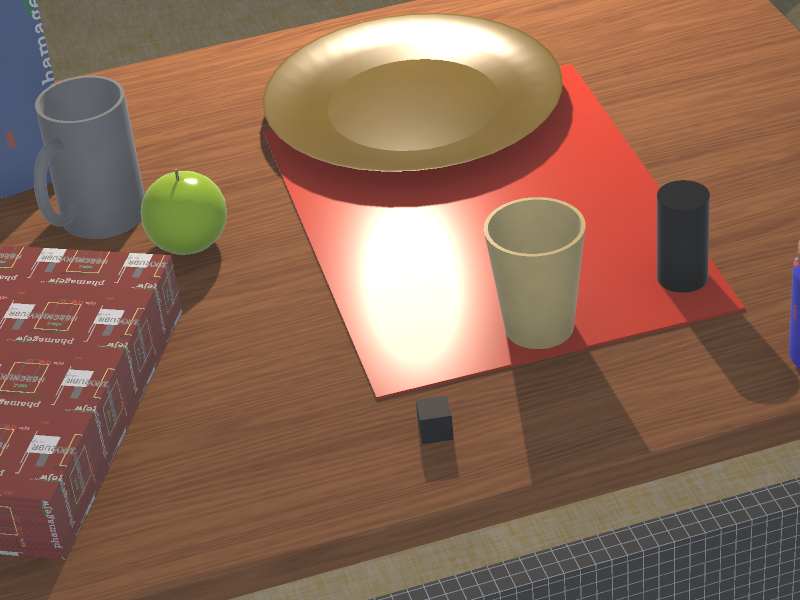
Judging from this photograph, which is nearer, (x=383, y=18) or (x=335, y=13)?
(x=383, y=18)

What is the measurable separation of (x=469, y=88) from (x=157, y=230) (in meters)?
0.344

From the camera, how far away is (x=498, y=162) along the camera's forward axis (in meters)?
1.633

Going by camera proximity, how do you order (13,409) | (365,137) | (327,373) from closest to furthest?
(13,409)
(327,373)
(365,137)

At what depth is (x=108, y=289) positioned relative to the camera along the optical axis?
4.738 feet

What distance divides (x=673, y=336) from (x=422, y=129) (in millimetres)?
350

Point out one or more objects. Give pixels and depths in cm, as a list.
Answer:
- cup (536,278): 138.1 cm
- mug (88,158): 154.9 cm

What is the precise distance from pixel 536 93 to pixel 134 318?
18.11 inches

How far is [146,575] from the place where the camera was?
1.281 meters

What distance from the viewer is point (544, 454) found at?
1.343 m

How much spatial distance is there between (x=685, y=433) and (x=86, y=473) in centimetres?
41.5

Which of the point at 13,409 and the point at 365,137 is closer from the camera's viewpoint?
the point at 13,409

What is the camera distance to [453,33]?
1.784 m

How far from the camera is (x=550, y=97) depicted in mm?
1673

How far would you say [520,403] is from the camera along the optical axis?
1.388 meters

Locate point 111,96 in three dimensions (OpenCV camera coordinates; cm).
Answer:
(-23.6, -16.7, 158.6)

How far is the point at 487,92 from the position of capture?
5.630ft

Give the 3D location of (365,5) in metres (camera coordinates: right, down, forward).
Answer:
(-0.056, -0.474, 3.116)
